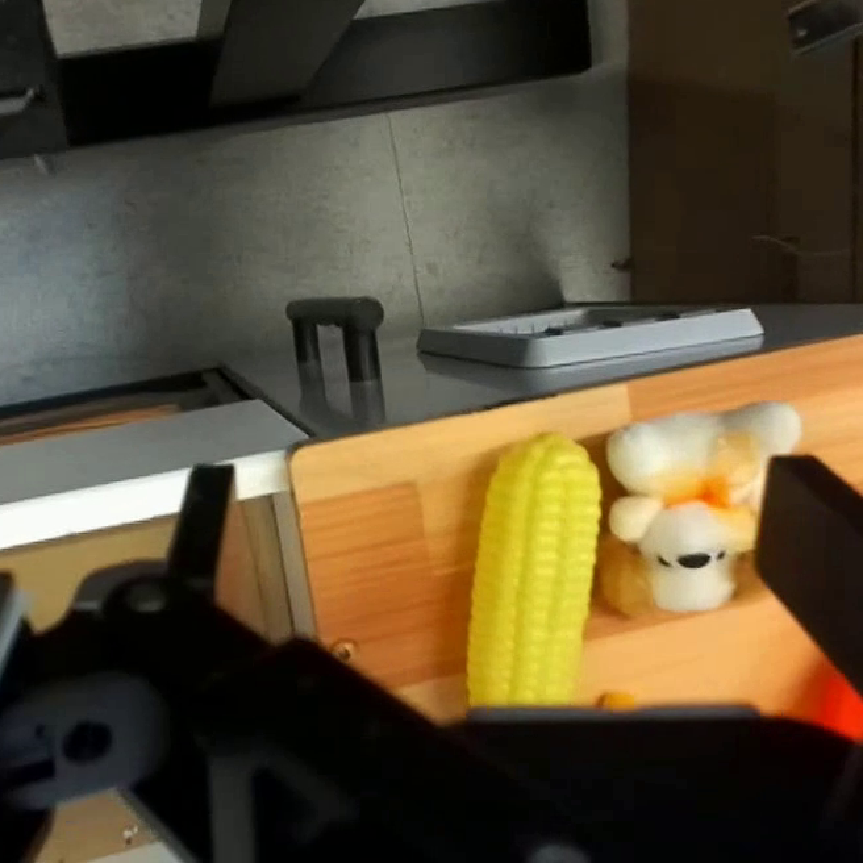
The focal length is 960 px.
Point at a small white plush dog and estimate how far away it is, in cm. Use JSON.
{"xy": [687, 459], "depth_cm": 25.7}
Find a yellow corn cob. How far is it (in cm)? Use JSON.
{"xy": [541, 518], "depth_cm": 25.6}
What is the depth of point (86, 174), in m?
0.84
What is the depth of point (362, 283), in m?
0.89
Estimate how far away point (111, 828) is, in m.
0.36
